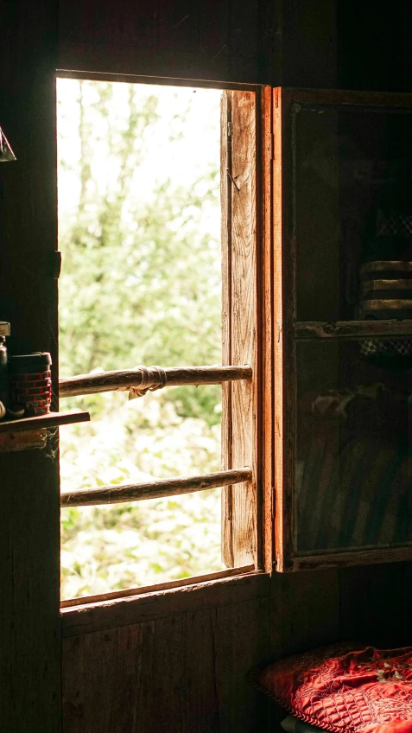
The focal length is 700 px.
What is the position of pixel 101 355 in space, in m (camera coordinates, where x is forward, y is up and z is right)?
(7.06, 0.11, -1.06)

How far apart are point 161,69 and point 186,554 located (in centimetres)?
394

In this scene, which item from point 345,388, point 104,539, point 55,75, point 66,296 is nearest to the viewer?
point 55,75

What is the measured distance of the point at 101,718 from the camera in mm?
2081

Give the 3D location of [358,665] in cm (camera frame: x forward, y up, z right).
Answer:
(219, -94, 48)

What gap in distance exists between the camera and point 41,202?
6.34 ft

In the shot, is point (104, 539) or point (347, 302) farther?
point (104, 539)

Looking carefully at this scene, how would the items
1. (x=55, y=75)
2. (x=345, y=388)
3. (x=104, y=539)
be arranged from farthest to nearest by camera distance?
(x=104, y=539)
(x=345, y=388)
(x=55, y=75)

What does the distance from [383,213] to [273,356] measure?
59 centimetres

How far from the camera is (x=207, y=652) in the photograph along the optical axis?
2.23m

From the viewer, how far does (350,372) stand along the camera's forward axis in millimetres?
2291

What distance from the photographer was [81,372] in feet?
23.0

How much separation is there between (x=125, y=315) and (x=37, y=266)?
16.7 ft

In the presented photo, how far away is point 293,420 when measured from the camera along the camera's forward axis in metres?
2.18

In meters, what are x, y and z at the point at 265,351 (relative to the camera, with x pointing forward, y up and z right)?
(2.25, 0.05, 0.19)

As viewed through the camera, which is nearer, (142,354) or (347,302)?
(347,302)

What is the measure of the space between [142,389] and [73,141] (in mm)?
5224

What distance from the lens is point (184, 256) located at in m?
7.16

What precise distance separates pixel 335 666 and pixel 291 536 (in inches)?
16.5

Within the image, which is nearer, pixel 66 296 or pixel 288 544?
pixel 288 544

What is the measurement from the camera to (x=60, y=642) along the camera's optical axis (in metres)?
2.01

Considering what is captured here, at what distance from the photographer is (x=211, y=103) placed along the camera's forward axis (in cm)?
697

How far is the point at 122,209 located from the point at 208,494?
298 cm
